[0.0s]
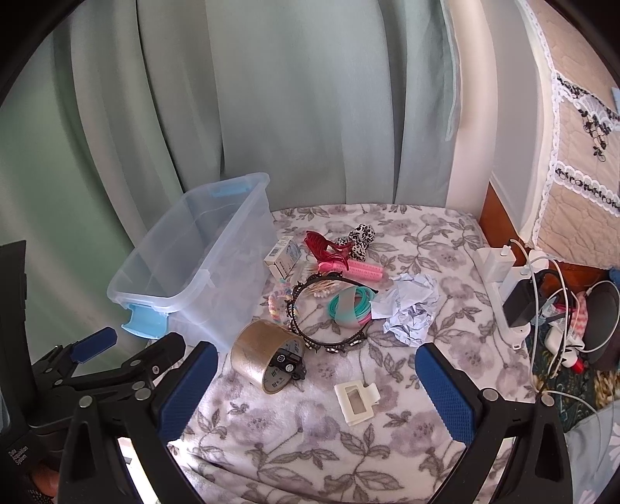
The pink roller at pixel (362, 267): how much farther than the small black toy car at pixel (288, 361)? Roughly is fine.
roughly 0.09 meters
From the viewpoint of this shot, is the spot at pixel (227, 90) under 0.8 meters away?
yes
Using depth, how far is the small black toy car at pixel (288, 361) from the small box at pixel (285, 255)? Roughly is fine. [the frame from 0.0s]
roughly 0.20 meters
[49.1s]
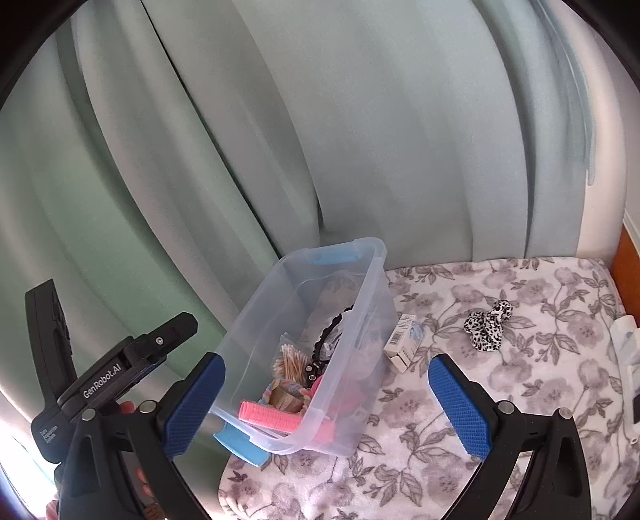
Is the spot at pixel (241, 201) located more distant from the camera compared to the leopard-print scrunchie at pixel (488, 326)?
yes
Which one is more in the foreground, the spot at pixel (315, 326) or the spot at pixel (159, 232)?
the spot at pixel (159, 232)
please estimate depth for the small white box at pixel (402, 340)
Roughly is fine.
roughly 0.34 meters
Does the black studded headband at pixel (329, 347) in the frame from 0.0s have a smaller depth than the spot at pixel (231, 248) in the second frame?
yes
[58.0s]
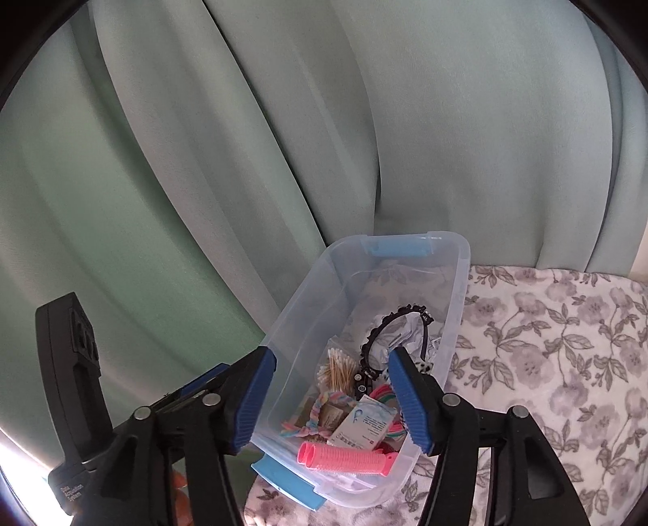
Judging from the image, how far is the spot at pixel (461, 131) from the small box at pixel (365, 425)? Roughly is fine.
roughly 0.35 meters
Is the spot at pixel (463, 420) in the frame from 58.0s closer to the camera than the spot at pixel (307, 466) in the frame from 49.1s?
yes
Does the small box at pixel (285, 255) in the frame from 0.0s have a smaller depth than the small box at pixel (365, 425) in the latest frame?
no
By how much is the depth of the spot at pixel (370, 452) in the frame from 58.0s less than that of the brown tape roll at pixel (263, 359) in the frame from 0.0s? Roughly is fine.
0.07 meters
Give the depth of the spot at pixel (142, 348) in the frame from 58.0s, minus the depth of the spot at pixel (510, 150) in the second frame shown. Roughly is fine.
0.06 meters
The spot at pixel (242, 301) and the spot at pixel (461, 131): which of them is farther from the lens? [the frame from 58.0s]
the spot at pixel (242, 301)
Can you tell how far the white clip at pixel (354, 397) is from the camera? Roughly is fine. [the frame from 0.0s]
roughly 0.26 meters
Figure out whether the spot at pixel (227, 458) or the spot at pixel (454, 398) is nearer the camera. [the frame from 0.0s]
the spot at pixel (454, 398)
